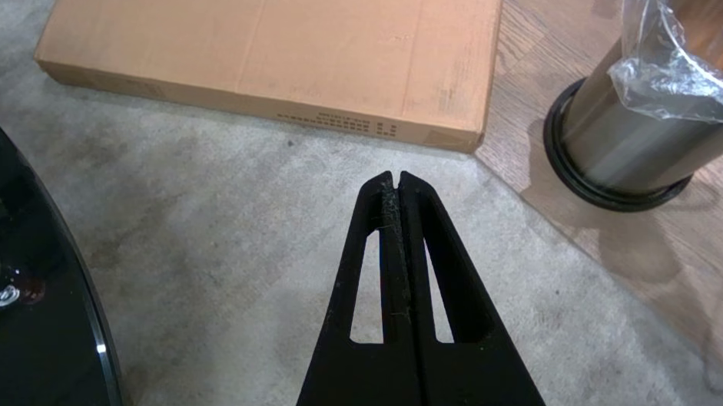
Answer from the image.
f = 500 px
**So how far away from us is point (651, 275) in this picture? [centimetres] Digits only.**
73.7

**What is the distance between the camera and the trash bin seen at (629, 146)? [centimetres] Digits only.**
64.9

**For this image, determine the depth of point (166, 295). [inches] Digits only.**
29.1

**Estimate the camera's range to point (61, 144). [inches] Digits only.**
32.4

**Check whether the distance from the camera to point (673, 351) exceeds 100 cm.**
No

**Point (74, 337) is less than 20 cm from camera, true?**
No

